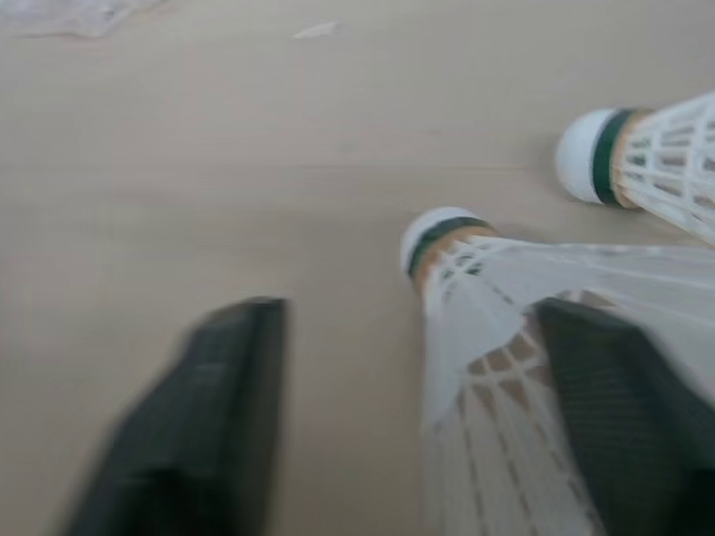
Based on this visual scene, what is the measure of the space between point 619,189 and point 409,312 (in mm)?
61

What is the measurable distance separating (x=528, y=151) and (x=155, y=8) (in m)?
0.366

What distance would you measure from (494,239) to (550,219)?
2.2 cm

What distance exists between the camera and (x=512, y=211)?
14.5 cm

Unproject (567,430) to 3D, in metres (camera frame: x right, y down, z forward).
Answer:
(0.035, 0.027, 0.084)

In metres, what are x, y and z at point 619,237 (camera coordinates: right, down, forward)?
(0.068, -0.008, 0.130)

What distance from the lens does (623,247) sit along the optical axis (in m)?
0.128

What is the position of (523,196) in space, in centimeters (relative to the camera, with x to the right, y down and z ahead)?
(4.9, -2.1, 14.8)

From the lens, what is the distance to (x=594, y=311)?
0.087 metres

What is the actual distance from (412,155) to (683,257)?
89mm

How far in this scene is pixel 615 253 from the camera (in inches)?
5.05

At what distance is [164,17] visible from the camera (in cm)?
39.9

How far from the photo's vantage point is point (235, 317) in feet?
0.261

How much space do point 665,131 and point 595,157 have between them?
0.017 m

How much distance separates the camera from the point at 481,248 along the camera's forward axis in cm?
12.6

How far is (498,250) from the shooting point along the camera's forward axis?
12.6 centimetres

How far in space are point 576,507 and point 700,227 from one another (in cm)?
6.8

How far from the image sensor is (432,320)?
11.8 centimetres
